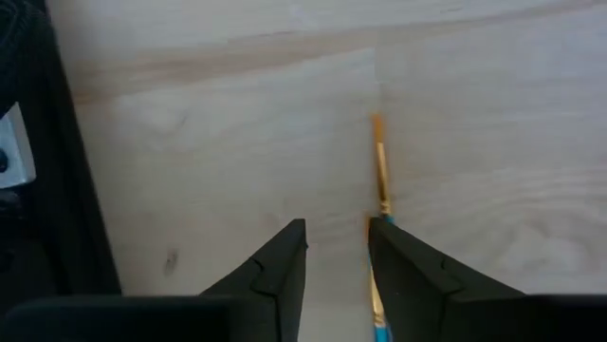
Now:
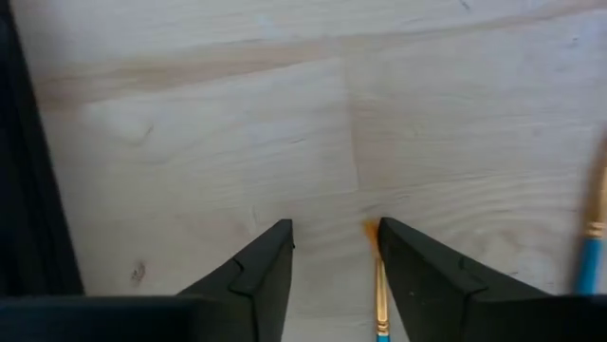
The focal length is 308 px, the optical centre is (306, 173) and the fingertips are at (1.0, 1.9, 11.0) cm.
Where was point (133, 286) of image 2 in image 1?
[166, 275]
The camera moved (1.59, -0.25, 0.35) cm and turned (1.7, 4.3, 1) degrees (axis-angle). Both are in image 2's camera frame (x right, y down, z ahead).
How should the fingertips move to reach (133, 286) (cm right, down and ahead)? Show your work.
Match in image 1: (166, 275)
Lens distortion: small
Corrected for the turn = (166, 275) rotated by (-1.7, -4.3, -1) degrees = (137, 292)
Shift in y = 292 - 286 = 6 px, too small to triangulate
Estimated depth ≈ 12.4 cm
Right of the camera = (x - centre x) · depth / focal length = (133 - 306) · 12.4 / 308 = -7.0 cm
Down from the camera = (y - centre y) · depth / focal length = (286 - 173) · 12.4 / 308 = 4.5 cm
From the fingertips = (right, down, depth) - fingertips = (-7.0, 4.5, 12.4) - (1.0, 1.9, 11.0) = (-8.0, 2.6, 1.4) cm
Between the fingers? no
